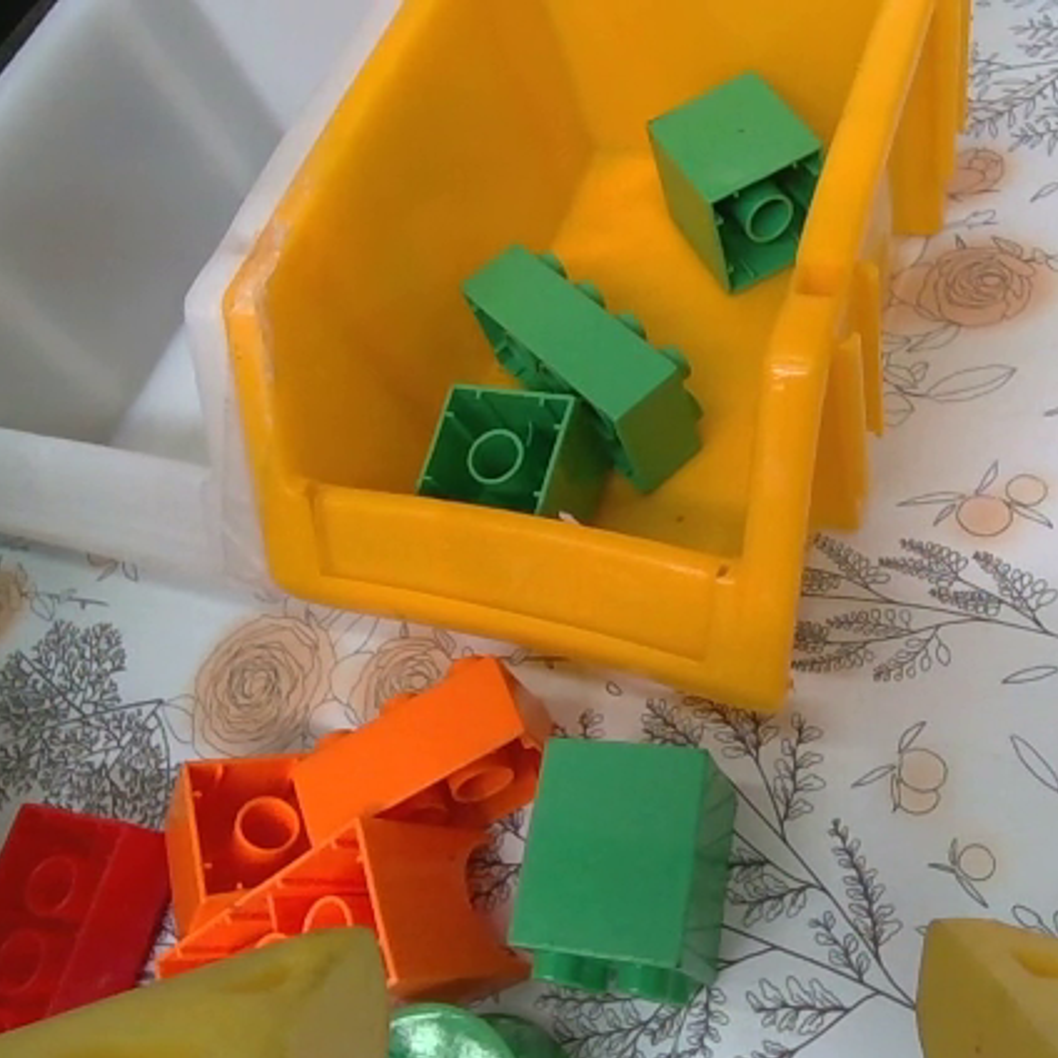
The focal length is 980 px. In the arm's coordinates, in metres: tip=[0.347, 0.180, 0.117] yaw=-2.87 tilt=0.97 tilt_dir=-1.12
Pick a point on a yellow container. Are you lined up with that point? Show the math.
Yellow container: pixel (487, 131)
Spot straight below the gripper: (797, 1049)
Offset right in the picture ≈ -0.051 m
Offset up in the picture ≈ 0.211 m
Picture right, in the arm's axes = (cos(yaw), sin(yaw)) = (cos(-2.87), sin(-2.87)) = (-0.963, -0.268)
Picture up, in the arm's axes = (-sin(yaw), cos(yaw)) = (0.268, -0.963)
Move = offset right × picture right + offset up × picture up = -0.051 × (-0.963, -0.268) + 0.211 × (0.268, -0.963) = (0.106, -0.190) m
Goal = tip + move = (0.347, 0.180) + (0.106, -0.190) = (0.453, -0.010) m
Distance to move = √(0.106² + (-0.190)²) = 0.218 m
Lined up (within 0.02 m)? 0.218 ≥ 0.02, so no
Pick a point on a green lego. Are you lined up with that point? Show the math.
Green lego: pixel (630, 829)
Spot straight below the gripper: (797, 1049)
Offset right in the picture ≈ -0.022 m
Offset up in the picture ≈ 0.034 m
Picture right, in the arm's axes = (cos(yaw), sin(yaw)) = (cos(-2.87), sin(-2.87)) = (-0.963, -0.268)
Picture up, in the arm's axes = (-sin(yaw), cos(yaw)) = (0.268, -0.963)
Move = offset right × picture right + offset up × picture up = -0.022 × (-0.963, -0.268) + 0.034 × (0.268, -0.963) = (0.030, -0.027) m
Goal = tip + move = (0.347, 0.180) + (0.030, -0.027) = (0.377, 0.153) m
Distance to move = √(0.030² + (-0.027)²) = 0.040 m
Lined up (within 0.02 m)? 0.040 ≥ 0.02, so no
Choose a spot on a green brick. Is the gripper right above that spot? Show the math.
Green brick: pixel (552, 335)
Spot straight below the gripper: (797, 1049)
Offset right in the picture ≈ -0.036 m
Offset up in the picture ≈ 0.149 m
Picture right, in the arm's axes = (cos(yaw), sin(yaw)) = (cos(-2.87), sin(-2.87)) = (-0.963, -0.268)
Picture up, in the arm's axes = (-sin(yaw), cos(yaw)) = (0.268, -0.963)
Move = offset right × picture right + offset up × picture up = -0.036 × (-0.963, -0.268) + 0.149 × (0.268, -0.963) = (0.075, -0.134) m
Goal = tip + move = (0.347, 0.180) + (0.075, -0.134) = (0.422, 0.046) m
Distance to move = √(0.075² + (-0.134)²) = 0.154 m
Lined up (within 0.02 m)? 0.154 ≥ 0.02, so no
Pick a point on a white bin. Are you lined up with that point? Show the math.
White bin: pixel (21, 285)
Spot straight below the gripper: (797, 1049)
Offset right in the picture ≈ -0.186 m
Offset up in the picture ≈ 0.193 m
Picture right, in the arm's axes = (cos(yaw), sin(yaw)) = (cos(-2.87), sin(-2.87)) = (-0.963, -0.268)
Picture up, in the arm's axes = (-sin(yaw), cos(yaw)) = (0.268, -0.963)
Move = offset right × picture right + offset up × picture up = -0.186 × (-0.963, -0.268) + 0.193 × (0.268, -0.963) = (0.231, -0.136) m
Goal = tip + move = (0.347, 0.180) + (0.231, -0.136) = (0.578, 0.044) m
Distance to move = √(0.231² + (-0.136)²) = 0.268 m
Lined up (within 0.02 m)? 0.268 ≥ 0.02, so no
